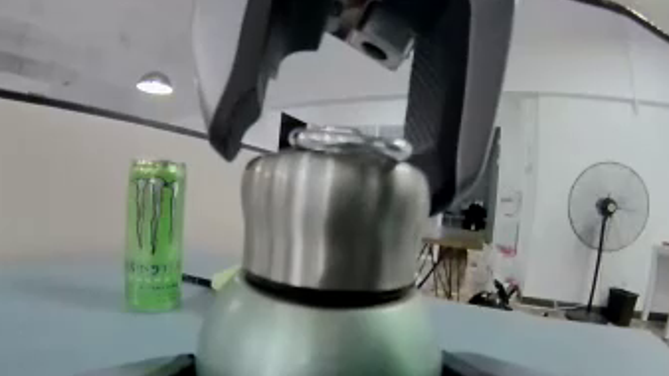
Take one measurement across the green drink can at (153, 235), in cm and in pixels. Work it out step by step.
Actual size: about 4.9 cm
Opposite edges: (127, 235), (181, 237)
Apparent size = sqrt((181 - 127)^2 + (237 - 235)^2) = 54 px
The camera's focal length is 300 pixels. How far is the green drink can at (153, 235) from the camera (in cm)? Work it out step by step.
Depth = focal length * actual size / apparent size = 300 * 4.9 / 54 = 27.2 cm
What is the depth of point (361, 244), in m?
0.08
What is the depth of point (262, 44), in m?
0.07
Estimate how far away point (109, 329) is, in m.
0.21
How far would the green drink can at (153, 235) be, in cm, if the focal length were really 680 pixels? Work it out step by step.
Depth = focal length * actual size / apparent size = 680 * 4.9 / 54 = 61.7 cm
